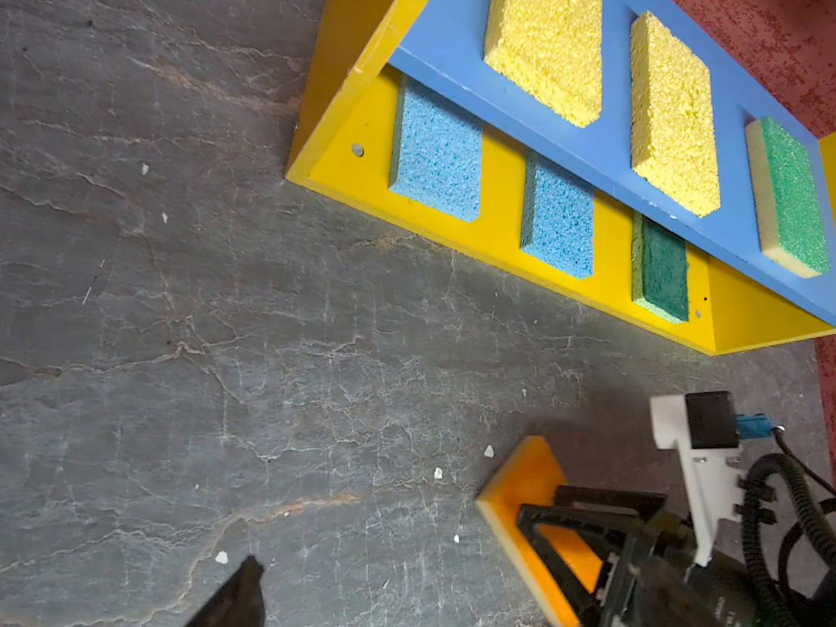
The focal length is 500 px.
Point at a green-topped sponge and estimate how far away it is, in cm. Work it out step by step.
Pixel: (783, 176)
Endpoints: (771, 119), (800, 276)
Size in the image = √((800 − 771)² + (276 − 119)²) = 160 px
Real size ≈ 12.6 cm
Distance from the camera = focal length × real size / size in the image = 500 × 12.6 / 160 = 39.4 cm
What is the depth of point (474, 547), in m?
0.356
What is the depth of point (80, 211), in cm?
27.0
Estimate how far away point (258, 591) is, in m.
0.092
